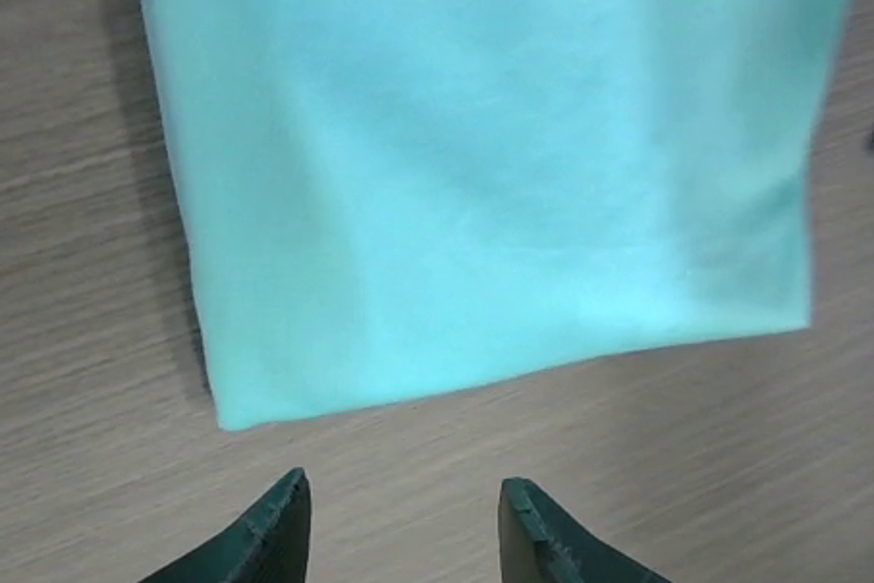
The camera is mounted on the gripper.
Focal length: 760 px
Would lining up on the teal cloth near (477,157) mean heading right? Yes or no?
yes

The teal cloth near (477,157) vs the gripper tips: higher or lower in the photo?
higher

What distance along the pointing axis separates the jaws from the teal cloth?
~123 millimetres

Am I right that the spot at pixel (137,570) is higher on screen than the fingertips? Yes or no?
no

